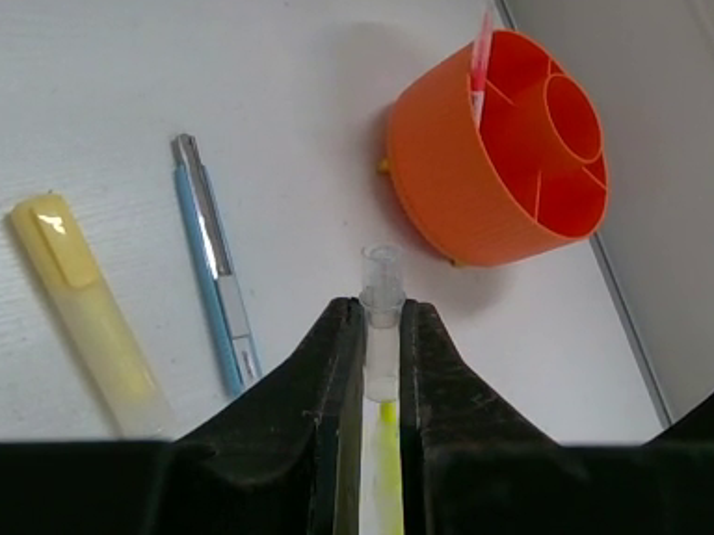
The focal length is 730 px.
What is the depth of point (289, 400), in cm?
9.2
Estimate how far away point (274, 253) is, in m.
0.412
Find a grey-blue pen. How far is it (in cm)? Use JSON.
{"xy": [235, 350], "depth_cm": 36.5}
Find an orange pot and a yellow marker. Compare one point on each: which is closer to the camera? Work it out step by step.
Orange pot: at (512, 188), depth ≈ 46.9 cm
Yellow marker: at (62, 257), depth ≈ 31.3 cm
Compare the depths: 31.3 < 46.9
Closer: yellow marker
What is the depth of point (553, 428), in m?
0.547
